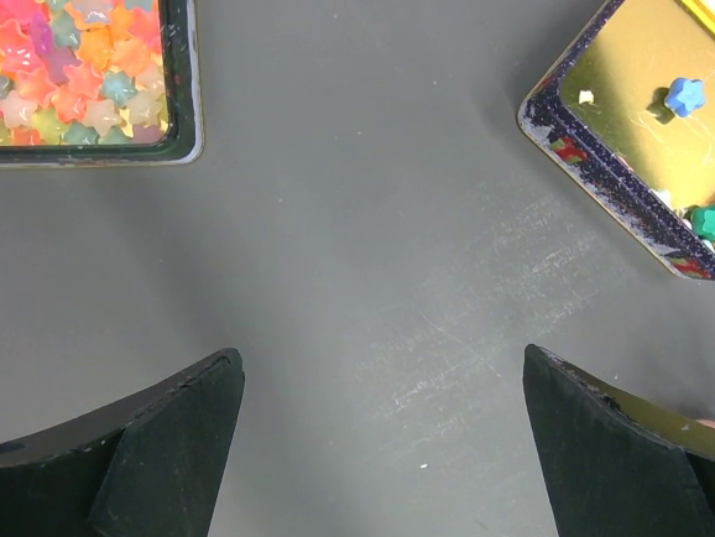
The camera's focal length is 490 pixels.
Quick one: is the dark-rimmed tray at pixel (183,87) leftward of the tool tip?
Yes.
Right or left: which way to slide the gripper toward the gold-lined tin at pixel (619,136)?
right
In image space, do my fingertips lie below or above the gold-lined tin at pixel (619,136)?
Below.
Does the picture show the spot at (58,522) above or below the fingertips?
Below.
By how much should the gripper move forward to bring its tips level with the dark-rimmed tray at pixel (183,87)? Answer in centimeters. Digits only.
17.5
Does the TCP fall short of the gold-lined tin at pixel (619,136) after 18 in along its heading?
No.
